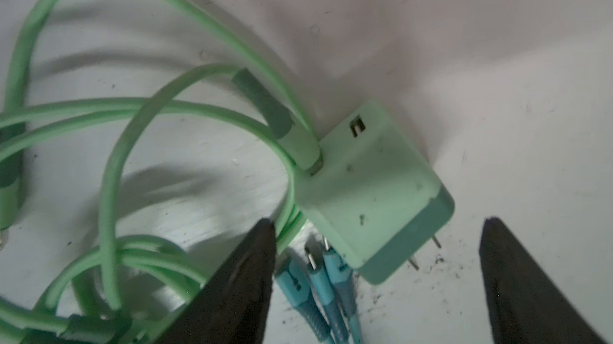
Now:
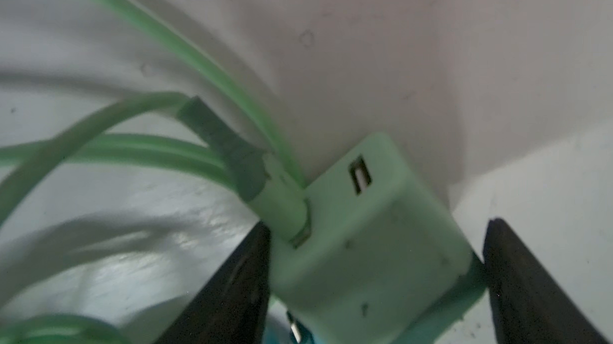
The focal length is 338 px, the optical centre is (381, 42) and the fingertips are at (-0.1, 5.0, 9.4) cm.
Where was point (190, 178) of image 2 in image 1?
[237, 133]
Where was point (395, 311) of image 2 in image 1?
[385, 223]
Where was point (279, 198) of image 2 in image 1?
[300, 140]
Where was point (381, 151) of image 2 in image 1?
[371, 108]
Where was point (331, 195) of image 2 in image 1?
[337, 142]
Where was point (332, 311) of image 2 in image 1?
[339, 219]
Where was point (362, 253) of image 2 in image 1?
[359, 175]
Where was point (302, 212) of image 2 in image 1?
[316, 152]
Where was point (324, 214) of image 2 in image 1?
[332, 154]
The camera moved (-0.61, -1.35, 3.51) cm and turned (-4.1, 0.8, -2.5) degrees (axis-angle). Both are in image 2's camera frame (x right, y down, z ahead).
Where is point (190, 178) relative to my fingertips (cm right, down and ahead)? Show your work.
In image 1: (237, 133)
Lens distortion: small
Without the rotation = (237, 133) rotated by (4.1, -0.8, 2.5) degrees = (230, 102)
Shift in y = 102 - 178 = -76 px
Pixels from centre = 102 - 42 = 60 px
Depth = (focal length * move down - pixels from centre * move ahead) / shift = (338 * (-1.35) - 60 * 3.51) / (-76) = (-456.3 - 210.6) / (-76) = -666.9 / (-76) = 8.8 cm
Right of the camera: about -5.0 cm
Down from the camera: about 3.3 cm
Offset = (right, down, depth) - fingertips = (-5.0, 3.3, 8.8) - (-0.1, 5.0, 9.4) = (-4.9, -1.7, -0.6) cm
Would the fingertips close on that exact spot? no
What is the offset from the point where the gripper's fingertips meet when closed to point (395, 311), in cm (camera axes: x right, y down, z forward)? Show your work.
In image 1: (385, 223)
Lens distortion: small
Without the rotation = (385, 223) rotated by (4.1, -0.8, 2.5) degrees = (373, 193)
Shift in y = 193 - 311 = -118 px
Pixels from centre = 193 - 42 = 151 px
Depth = (focal length * move down - pixels from centre * move ahead) / shift = (338 * (-1.35) - 151 * 3.51) / (-118) = (-456.3 - 530.01) / (-118) = -986.31 / (-118) = 8.4 cm
Right of the camera: about 0.3 cm
Down from the camera: about 6.3 cm
Offset = (right, down, depth) - fingertips = (0.3, 6.3, 8.4) - (-0.1, 5.0, 9.4) = (0.4, 1.3, -1.0) cm
Would the fingertips close on that exact spot? yes
